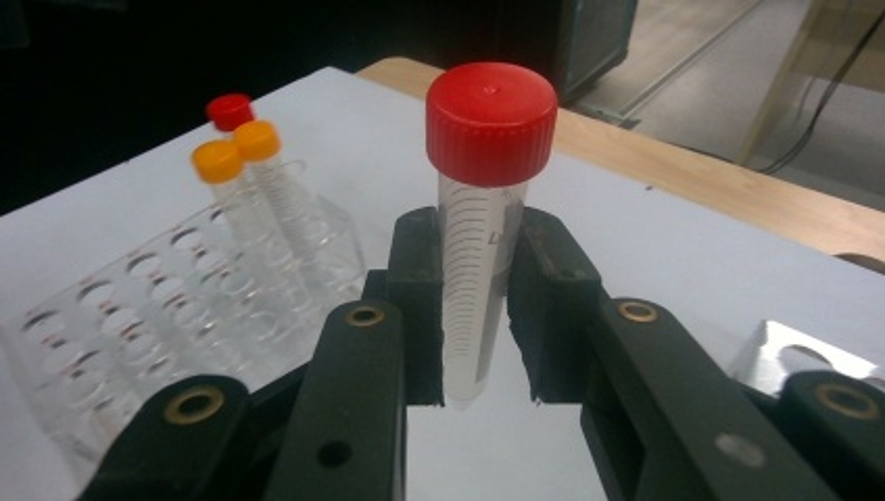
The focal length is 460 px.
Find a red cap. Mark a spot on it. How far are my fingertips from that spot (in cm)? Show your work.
Where the fingertips would meet: pixel (478, 276), depth ≈ 11.2 cm
Red cap: pixel (489, 99), depth ≈ 6.5 cm
Ahead = object depth − fingertip depth = 6.5 − 11.2 = -4.7 cm
Right of the fingertips ≈ -0.2 cm
Down from the fingertips ≈ -2.8 cm
Total distance = √(ahead² + right² + down²) = √((-4.7)² + (-0.2)² + (-2.8)²) = 5.5 cm
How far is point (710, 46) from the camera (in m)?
2.122
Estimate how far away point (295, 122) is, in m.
0.459
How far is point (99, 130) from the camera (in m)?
0.606
